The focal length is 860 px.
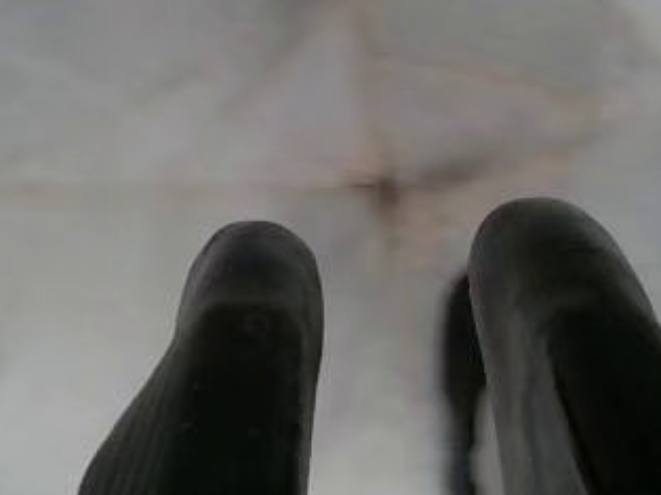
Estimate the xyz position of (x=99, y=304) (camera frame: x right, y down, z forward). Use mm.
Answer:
(-175, 43, 656)

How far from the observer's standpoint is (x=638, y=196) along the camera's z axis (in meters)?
0.662

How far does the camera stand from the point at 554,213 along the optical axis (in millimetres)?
118

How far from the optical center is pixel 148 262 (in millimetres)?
654

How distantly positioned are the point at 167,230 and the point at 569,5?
352mm

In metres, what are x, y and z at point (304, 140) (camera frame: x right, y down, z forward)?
(-0.020, -0.082, 0.650)

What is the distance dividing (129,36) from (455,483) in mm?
423

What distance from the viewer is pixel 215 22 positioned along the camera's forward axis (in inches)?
25.29

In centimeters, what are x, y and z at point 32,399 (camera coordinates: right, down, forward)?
(-22.7, 11.5, 66.1)

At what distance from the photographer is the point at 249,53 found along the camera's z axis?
0.644 m

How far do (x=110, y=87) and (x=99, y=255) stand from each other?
12.7 cm

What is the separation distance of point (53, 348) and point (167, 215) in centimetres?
13.3

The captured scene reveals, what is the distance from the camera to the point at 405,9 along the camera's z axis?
64.6 cm

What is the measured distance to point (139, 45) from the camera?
0.642 metres

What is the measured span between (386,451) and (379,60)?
300 mm

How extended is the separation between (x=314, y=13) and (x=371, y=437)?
0.326 meters

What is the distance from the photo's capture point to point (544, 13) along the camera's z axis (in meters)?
0.650

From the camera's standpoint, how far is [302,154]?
0.651 m
